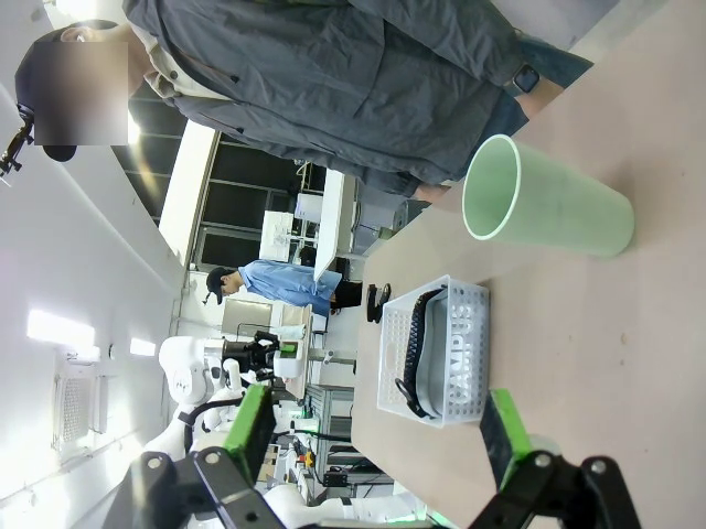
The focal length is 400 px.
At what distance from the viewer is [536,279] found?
507mm

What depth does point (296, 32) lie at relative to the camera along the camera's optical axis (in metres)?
0.481

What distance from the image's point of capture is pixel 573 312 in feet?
1.384

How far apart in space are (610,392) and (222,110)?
0.696 meters

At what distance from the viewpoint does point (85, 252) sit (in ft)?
11.420

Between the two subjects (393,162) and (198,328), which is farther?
(198,328)

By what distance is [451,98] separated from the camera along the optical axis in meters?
0.560

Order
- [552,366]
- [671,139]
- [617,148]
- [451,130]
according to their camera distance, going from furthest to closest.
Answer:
[451,130] > [552,366] > [617,148] > [671,139]

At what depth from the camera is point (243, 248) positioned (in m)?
5.529

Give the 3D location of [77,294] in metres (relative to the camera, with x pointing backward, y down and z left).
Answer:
(-3.422, 0.174, 2.689)

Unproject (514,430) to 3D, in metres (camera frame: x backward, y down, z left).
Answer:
(-0.106, 0.045, -0.050)

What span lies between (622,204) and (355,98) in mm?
401

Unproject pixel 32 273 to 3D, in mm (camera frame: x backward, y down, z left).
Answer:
(-2703, -31, 2675)

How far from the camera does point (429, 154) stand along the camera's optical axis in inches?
25.30

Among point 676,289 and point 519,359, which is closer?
point 676,289

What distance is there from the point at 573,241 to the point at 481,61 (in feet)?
1.028

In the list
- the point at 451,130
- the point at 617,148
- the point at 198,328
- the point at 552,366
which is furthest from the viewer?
the point at 198,328

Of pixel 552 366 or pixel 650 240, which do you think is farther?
pixel 552 366

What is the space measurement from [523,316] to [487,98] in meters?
0.339

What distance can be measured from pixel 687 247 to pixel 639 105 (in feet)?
0.510

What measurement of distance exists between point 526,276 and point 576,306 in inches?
4.72

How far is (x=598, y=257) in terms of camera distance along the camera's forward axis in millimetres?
376

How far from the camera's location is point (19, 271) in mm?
2528
